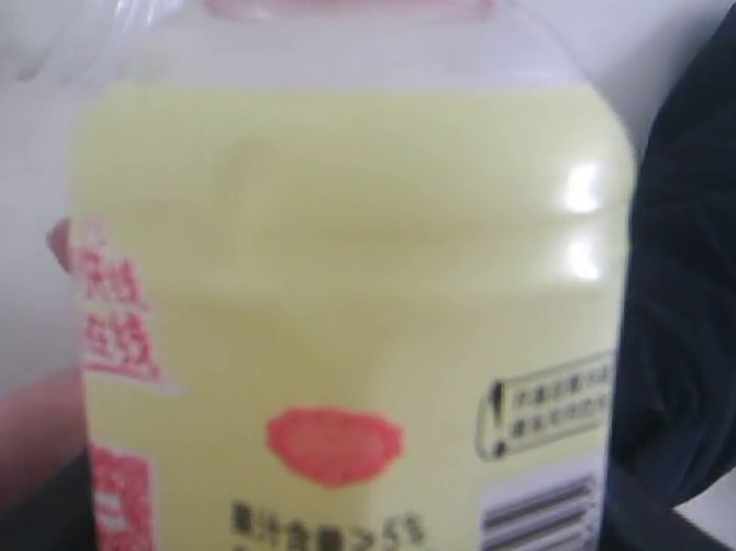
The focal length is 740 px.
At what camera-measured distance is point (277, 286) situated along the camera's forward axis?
63mm

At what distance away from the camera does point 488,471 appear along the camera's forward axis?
0.225 feet

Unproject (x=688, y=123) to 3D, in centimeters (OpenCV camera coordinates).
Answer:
(14.5, -6.9, 34.3)

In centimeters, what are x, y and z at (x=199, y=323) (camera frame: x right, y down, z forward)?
(-1.5, 0.4, 6.6)

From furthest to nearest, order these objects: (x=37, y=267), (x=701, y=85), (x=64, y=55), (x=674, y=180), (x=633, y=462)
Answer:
(x=701, y=85) → (x=674, y=180) → (x=633, y=462) → (x=37, y=267) → (x=64, y=55)

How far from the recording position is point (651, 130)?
369mm

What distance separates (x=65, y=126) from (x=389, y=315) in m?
0.15

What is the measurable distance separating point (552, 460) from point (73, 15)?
0.13 metres

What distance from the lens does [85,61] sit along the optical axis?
0.16m

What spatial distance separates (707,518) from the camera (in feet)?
1.37

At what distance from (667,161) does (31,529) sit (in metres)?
0.29

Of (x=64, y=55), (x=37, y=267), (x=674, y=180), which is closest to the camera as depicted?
(x=64, y=55)

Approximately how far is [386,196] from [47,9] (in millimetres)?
119

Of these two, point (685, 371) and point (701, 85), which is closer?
point (685, 371)

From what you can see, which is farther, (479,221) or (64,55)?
(64,55)

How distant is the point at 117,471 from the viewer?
0.07 metres

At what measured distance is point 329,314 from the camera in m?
0.06

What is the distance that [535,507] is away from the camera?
0.242ft

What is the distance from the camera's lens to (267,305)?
63 mm

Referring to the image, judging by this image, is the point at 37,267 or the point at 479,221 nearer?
the point at 479,221

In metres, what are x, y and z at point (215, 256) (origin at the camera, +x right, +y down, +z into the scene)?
(-0.013, -0.002, 0.065)

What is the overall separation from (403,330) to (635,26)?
0.35 m

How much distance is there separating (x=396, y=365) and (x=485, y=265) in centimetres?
1.2
